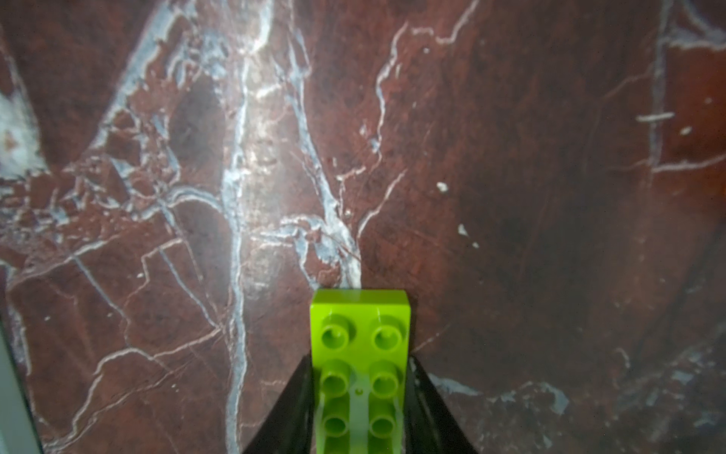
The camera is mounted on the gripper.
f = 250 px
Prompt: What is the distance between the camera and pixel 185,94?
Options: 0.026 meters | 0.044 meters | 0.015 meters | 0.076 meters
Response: 0.076 meters

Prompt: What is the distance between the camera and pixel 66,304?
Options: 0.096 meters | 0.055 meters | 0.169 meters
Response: 0.096 meters

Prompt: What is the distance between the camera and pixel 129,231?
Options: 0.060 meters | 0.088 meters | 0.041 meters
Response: 0.088 meters

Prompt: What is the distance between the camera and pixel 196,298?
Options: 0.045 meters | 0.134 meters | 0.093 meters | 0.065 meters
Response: 0.093 meters

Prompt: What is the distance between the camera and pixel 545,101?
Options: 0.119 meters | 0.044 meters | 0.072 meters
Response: 0.072 meters

